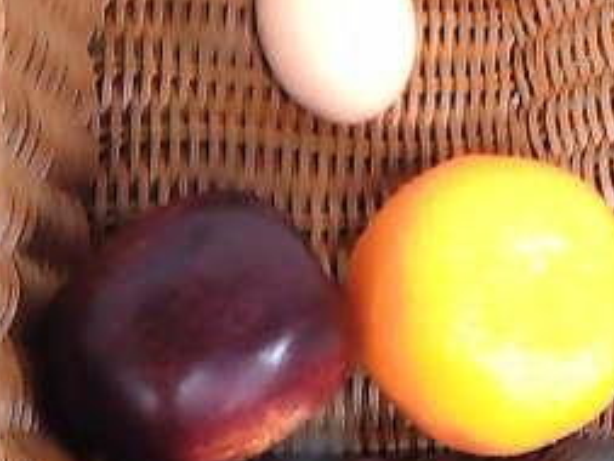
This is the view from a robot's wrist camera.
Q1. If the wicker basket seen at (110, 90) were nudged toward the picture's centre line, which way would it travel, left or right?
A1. right

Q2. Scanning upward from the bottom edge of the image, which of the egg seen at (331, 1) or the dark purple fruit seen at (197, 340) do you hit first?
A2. the dark purple fruit

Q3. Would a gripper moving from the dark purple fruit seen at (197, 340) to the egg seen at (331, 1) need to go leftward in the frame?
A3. no

